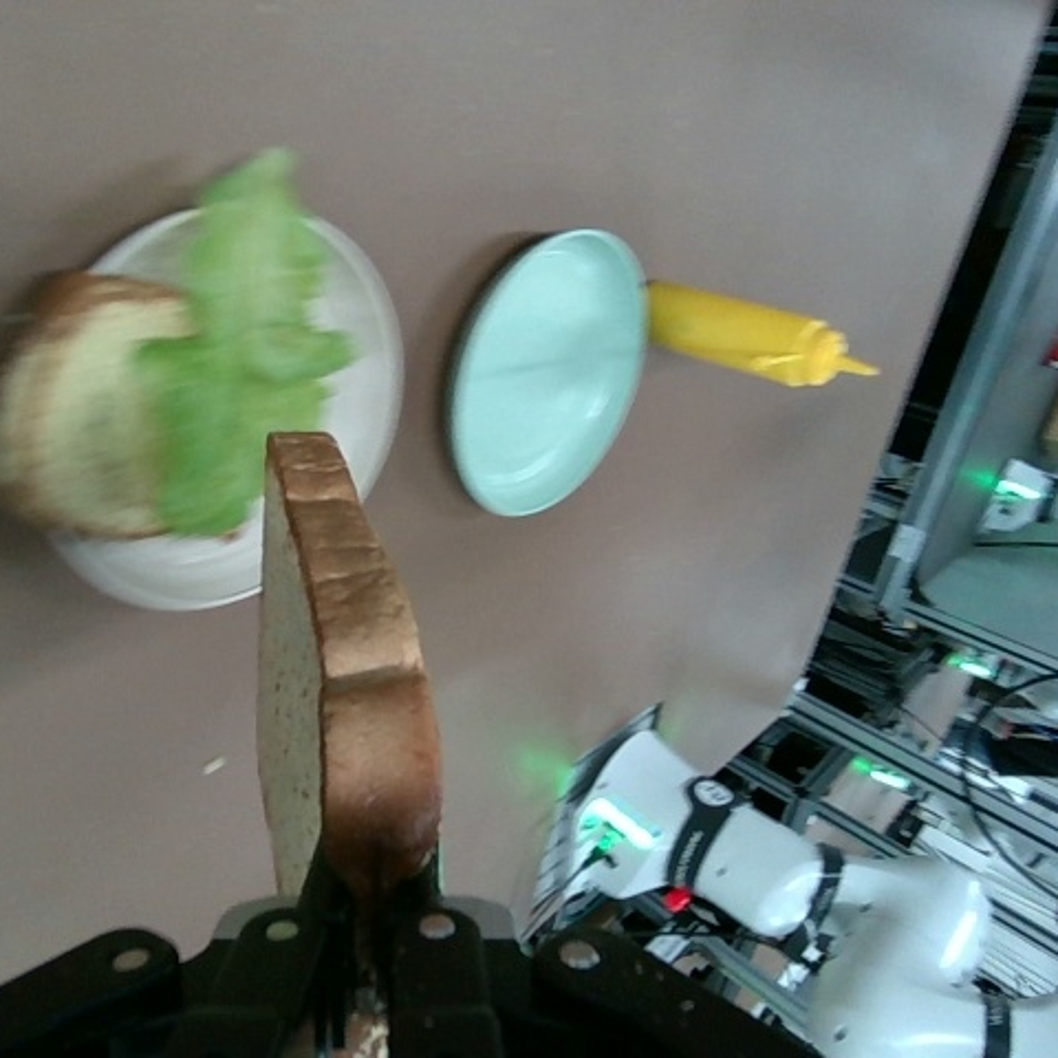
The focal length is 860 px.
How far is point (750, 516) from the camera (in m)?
1.051
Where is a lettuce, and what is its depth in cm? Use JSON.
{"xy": [232, 384], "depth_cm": 38.1}
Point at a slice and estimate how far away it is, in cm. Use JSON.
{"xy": [349, 739], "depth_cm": 12.4}
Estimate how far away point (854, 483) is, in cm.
133.8
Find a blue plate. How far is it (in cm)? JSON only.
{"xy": [554, 340], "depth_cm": 60.5}
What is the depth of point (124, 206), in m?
0.361
